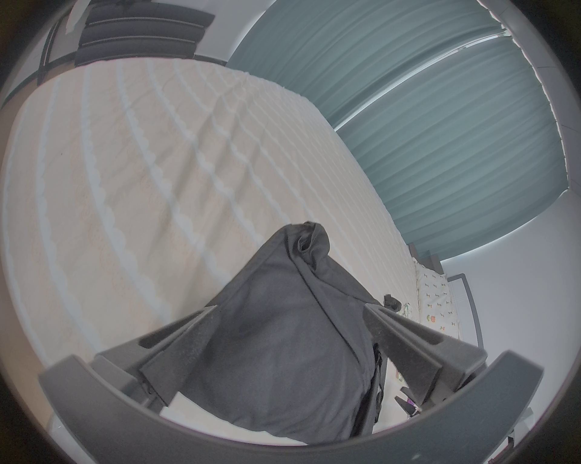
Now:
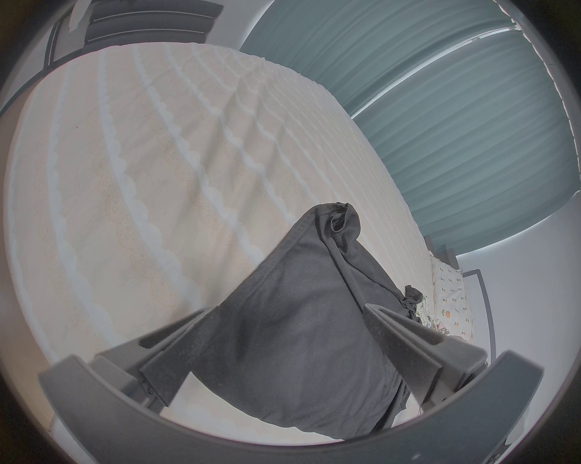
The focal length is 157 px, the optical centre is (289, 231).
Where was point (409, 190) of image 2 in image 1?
[392, 198]
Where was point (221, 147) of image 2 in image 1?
[192, 173]
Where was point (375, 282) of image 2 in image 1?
[349, 295]
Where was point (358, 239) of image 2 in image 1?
[329, 255]
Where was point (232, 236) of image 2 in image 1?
[201, 260]
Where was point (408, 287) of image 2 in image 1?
[387, 296]
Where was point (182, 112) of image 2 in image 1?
[158, 137]
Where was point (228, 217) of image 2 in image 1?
[197, 242]
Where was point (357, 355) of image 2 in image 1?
[330, 366]
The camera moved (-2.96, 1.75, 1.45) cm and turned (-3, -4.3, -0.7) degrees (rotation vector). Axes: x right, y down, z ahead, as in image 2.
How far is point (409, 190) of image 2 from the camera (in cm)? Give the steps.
Match in image 1: (392, 198)
Lens distortion: too large to triangulate
Depth ≈ 122.6 cm
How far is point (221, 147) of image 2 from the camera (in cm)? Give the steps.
Match in image 1: (192, 173)
Lens distortion: too large to triangulate
Depth ≈ 18.0 cm
